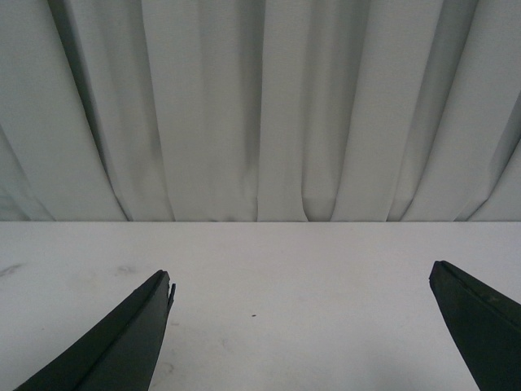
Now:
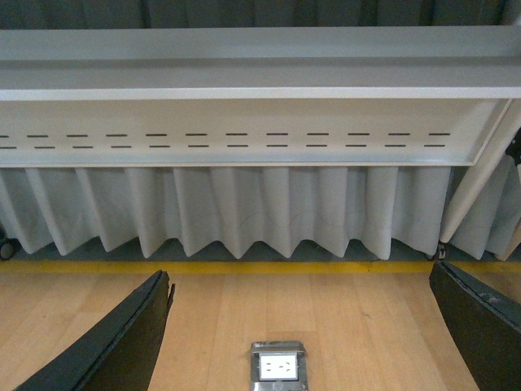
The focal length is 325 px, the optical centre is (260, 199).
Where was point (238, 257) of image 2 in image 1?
hidden
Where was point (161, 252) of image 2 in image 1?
hidden
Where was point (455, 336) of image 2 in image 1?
on the gripper
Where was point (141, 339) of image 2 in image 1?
on the gripper
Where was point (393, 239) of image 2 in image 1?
hidden
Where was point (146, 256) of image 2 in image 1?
hidden
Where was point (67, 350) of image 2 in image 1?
on the gripper
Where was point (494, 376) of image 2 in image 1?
on the gripper
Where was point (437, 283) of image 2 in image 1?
on the gripper
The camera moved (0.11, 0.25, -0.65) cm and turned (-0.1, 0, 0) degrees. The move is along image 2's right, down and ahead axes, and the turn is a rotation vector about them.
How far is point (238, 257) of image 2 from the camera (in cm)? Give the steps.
Same point in image 1: hidden, so can't triangulate
Depth by eye ≈ 91.3 cm
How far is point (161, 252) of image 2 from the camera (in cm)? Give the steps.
Same point in image 1: hidden, so can't triangulate
Depth by eye ≈ 98.3 cm
